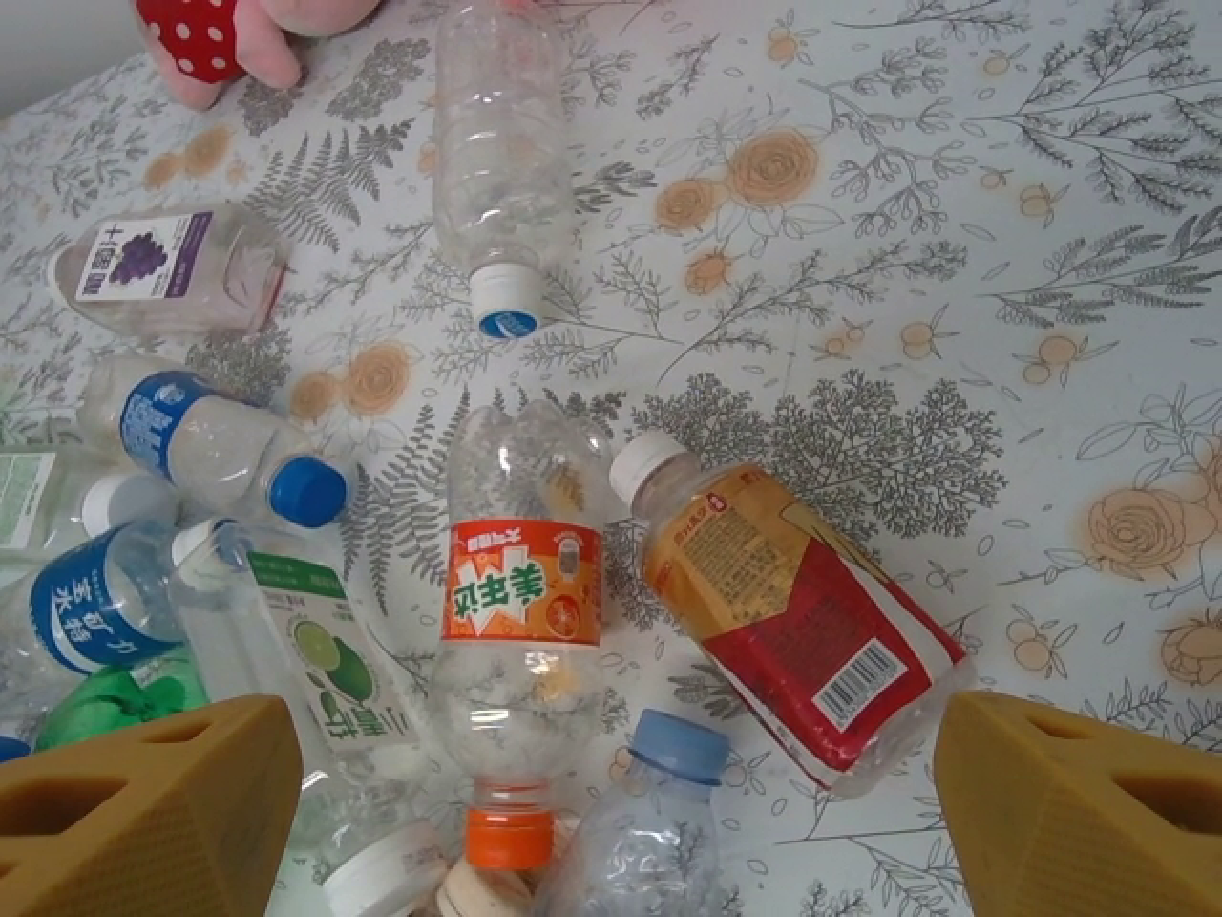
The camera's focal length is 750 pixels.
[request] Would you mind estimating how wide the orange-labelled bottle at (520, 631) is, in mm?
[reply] 54
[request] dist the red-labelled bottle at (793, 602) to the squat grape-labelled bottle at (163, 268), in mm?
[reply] 383
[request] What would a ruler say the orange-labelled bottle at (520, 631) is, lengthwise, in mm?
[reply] 161
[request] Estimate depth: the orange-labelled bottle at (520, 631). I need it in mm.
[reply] 249
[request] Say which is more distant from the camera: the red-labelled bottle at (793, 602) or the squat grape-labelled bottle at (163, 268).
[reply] squat grape-labelled bottle
